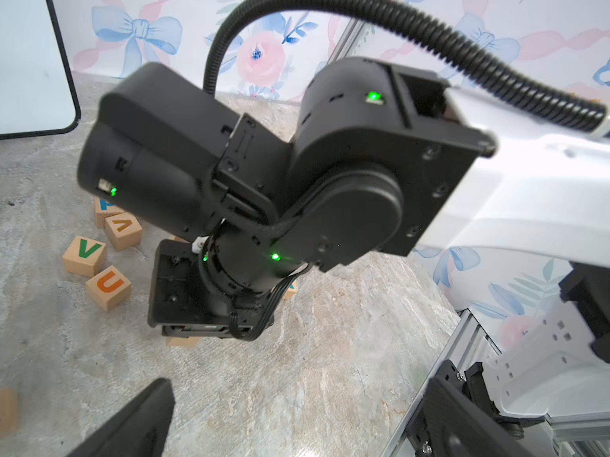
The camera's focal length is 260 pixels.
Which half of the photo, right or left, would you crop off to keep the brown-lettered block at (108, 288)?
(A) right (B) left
(A)
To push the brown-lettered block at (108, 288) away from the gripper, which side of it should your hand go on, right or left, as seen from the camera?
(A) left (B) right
(B)
